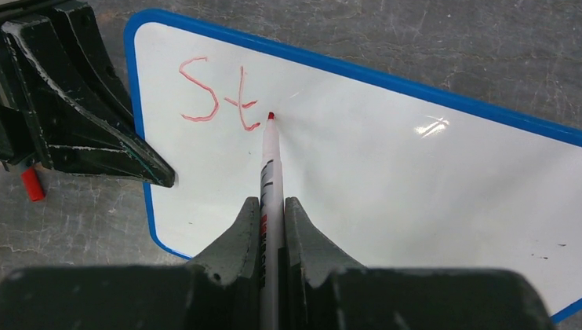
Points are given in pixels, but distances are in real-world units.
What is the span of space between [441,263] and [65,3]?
0.295 meters

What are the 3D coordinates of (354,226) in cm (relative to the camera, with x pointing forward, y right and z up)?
(23.4, 4.4, -4.2)

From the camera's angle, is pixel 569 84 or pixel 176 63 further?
pixel 569 84

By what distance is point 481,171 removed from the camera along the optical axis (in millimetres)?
188

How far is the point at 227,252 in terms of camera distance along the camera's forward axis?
0.085 m

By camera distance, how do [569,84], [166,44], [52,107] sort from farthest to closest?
1. [569,84]
2. [52,107]
3. [166,44]

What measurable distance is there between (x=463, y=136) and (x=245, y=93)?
115 mm

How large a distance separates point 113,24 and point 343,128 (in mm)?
290

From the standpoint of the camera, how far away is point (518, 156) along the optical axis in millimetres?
177

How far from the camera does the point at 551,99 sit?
1.070ft

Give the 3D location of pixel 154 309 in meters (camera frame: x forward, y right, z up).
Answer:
(0.031, -0.013, -0.014)

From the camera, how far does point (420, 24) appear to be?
334 mm

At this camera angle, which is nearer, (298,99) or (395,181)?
(298,99)

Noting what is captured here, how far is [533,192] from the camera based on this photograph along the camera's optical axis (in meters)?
0.189

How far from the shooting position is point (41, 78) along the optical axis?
188 millimetres

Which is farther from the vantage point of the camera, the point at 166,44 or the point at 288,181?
the point at 288,181

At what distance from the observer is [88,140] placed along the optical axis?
21.7cm

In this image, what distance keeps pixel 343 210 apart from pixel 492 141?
0.095 metres

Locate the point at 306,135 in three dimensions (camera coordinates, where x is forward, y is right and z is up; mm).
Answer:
(193, 8, 17)

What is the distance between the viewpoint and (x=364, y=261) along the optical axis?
254mm

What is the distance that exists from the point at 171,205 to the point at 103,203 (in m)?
0.120

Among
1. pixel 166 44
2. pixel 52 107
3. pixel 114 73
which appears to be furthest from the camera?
pixel 114 73

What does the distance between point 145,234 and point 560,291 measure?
335 millimetres
